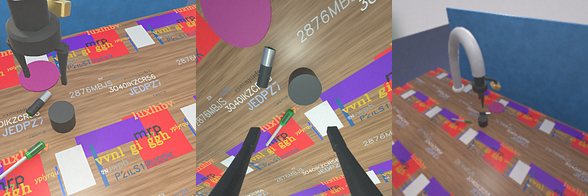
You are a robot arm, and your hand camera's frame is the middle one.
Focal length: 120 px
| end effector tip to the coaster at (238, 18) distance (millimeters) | 193 |
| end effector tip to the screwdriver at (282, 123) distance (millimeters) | 162 |
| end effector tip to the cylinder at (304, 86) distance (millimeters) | 99 |
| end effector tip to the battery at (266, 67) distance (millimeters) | 137 |
